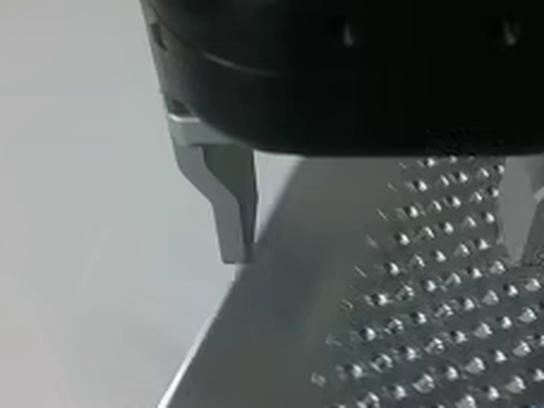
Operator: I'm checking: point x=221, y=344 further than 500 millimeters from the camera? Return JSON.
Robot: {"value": false}
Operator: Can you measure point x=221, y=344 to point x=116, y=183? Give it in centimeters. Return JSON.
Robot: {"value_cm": 9}
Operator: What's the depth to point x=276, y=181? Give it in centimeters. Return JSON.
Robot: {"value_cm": 36}
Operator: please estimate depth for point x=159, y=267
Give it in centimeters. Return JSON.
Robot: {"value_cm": 32}
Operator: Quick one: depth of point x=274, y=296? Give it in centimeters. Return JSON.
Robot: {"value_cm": 32}
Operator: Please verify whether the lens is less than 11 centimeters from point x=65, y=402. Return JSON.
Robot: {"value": false}
